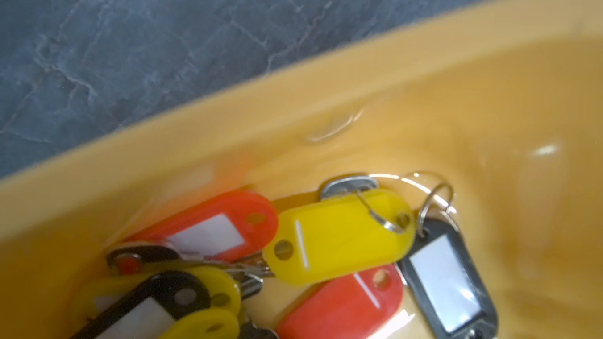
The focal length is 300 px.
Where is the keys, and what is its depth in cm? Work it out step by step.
Pixel: (339, 238)
Edge pixels: (263, 256), (416, 215)
Size in the image = sqrt((416 - 263)^2 + (256 - 215)^2) = 158 px
Actual size: about 4.9 cm
Distance = focal length * actual size / size in the image = 300 * 4.9 / 158 = 9.3 cm
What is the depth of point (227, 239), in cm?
8.8
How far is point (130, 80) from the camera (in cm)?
9.4
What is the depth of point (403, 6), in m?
0.098
